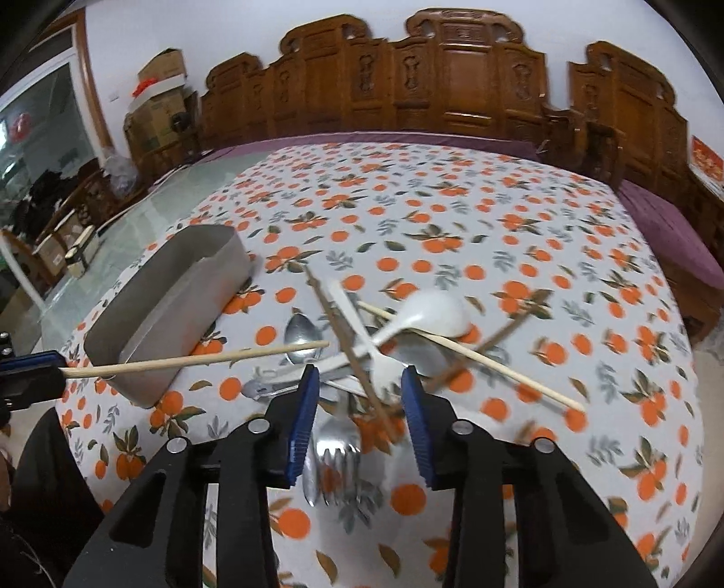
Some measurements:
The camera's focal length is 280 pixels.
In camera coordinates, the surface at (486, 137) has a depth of 0.910 metres.
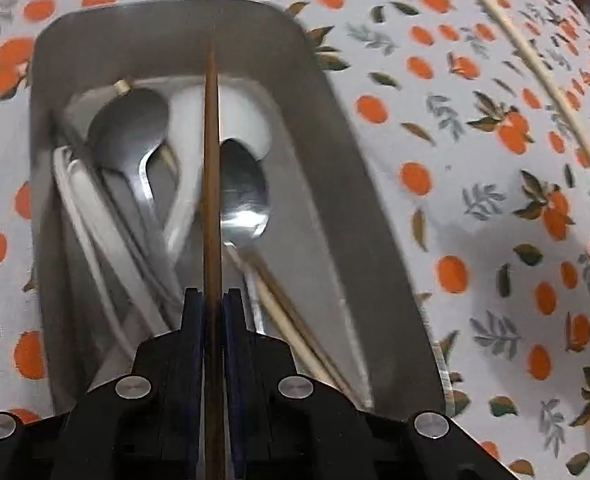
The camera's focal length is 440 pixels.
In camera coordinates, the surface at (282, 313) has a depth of 0.182 metres.
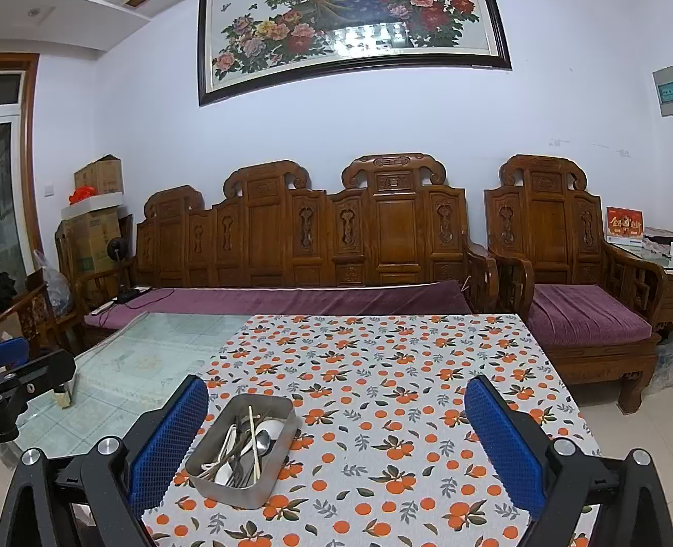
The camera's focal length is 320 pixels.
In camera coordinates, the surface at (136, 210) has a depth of 1.987 metres.
